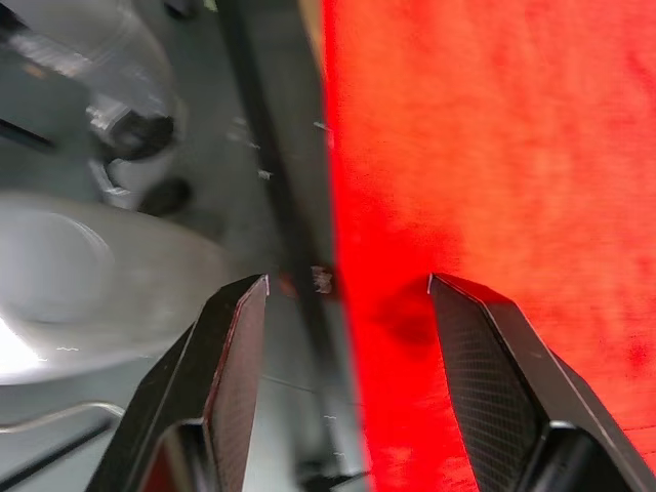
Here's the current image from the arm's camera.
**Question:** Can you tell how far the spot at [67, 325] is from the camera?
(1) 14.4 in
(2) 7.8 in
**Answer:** (2) 7.8 in

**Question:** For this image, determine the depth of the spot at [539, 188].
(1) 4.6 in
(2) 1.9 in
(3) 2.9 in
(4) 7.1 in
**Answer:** (1) 4.6 in

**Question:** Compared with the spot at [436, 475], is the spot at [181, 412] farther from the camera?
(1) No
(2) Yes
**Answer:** (1) No

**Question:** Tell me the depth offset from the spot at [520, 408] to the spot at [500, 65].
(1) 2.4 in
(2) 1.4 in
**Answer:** (1) 2.4 in

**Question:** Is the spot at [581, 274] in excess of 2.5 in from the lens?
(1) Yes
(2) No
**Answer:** (1) Yes

